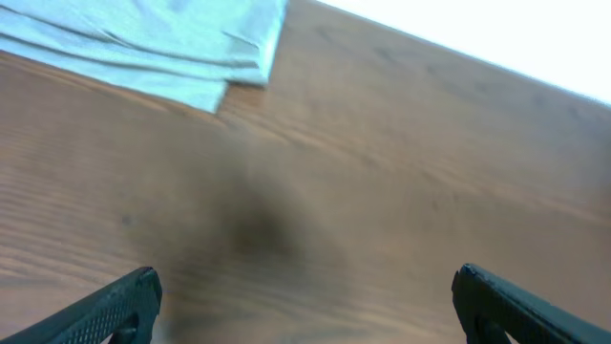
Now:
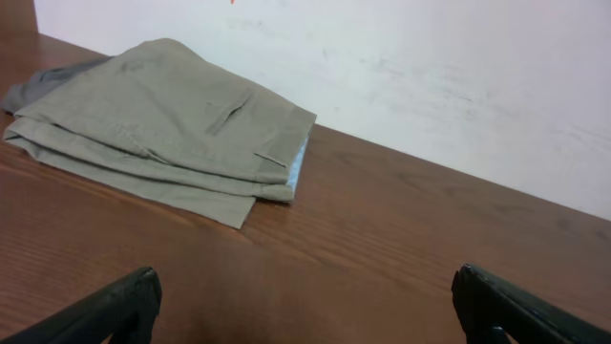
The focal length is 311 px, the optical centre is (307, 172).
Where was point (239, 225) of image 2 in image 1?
[212, 110]
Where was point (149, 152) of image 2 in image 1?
[108, 34]
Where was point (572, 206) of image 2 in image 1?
[552, 83]
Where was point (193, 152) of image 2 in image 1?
[156, 33]
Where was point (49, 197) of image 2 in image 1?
[15, 87]
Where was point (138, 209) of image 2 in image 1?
[111, 97]
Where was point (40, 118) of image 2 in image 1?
out of view
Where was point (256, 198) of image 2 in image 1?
[228, 81]
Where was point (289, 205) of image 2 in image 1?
[263, 88]
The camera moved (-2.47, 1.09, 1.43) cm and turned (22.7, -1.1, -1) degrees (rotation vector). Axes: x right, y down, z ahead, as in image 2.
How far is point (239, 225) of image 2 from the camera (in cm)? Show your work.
Match in image 1: (212, 110)
Lens distortion: small
Corrected for the turn = (212, 110) rotated by (-22.7, 1.1, 1) degrees = (219, 233)
Shift in x = 219 - 239 = -20 px
Pixels from centre = 219 - 307 = -88 px
Depth = (focal length * move right - pixels from centre * move ahead) / shift = (311 * (-2.47) - (-88) * 1.43) / (-20) = (-768.17 - (-125.84)) / (-20) = -642.33 / (-20) = 32.1 cm
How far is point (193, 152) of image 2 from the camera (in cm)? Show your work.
Match in image 1: (156, 33)
Lens distortion: small
Corrected for the turn = (156, 33) rotated by (-22.7, 1.1, 1) degrees = (177, 163)
Shift in x = 177 - 193 = -16 px
Pixels from centre = 177 - 307 = -130 px
Depth = (focal length * move right - pixels from centre * move ahead) / shift = (311 * (-2.47) - (-130) * 1.43) / (-16) = (-768.17 - (-185.9)) / (-16) = -582.27 / (-16) = 36.4 cm
